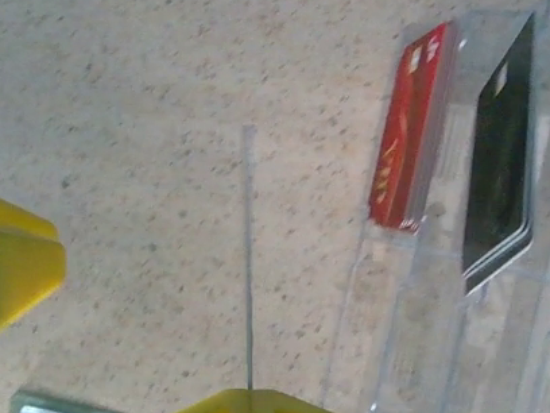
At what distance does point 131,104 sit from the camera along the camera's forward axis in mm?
311

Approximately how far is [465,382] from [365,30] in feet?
0.61

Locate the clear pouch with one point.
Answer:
(512,296)

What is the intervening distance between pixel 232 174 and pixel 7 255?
0.508 feet

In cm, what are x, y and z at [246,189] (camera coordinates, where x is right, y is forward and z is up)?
(-1.6, 29.2, 0.9)

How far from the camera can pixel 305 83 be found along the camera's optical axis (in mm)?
287

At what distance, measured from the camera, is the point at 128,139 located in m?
0.31

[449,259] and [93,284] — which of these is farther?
[93,284]

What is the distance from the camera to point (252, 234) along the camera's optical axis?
0.951ft

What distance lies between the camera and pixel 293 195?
0.936 ft

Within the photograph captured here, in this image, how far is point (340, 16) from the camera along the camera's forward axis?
284 mm

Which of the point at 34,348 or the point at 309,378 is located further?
the point at 34,348

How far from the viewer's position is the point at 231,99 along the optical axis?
0.30 m

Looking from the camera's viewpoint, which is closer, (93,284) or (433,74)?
(433,74)

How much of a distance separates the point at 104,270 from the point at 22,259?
0.506 feet

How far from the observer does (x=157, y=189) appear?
30.5 cm

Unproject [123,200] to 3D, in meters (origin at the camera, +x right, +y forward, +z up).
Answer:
(-0.090, 0.310, 0.004)

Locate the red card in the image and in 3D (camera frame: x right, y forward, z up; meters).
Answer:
[409,141], at (0.058, 0.234, 0.028)

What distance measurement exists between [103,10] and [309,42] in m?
0.13
